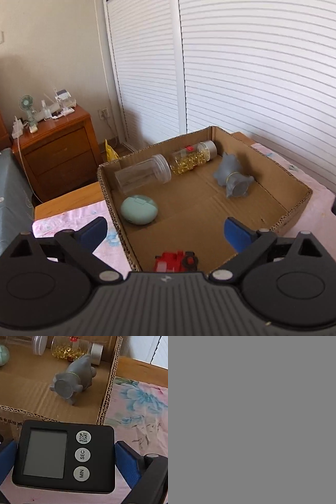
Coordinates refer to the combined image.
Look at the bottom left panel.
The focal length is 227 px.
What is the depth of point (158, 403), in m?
0.38
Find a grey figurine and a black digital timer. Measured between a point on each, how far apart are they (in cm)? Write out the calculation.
Grey figurine: at (75, 379), depth ≈ 31.8 cm
Black digital timer: at (64, 457), depth ≈ 11.6 cm
Offset across the image ≈ 5.3 cm
Depth offset = 31.8 − 11.6 = 20.2 cm
Distance = √(offset across the image² + depth offset²) = √(5.3² + 20.2²) = 20.9 cm
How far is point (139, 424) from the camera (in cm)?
33.8
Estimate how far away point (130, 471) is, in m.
0.10
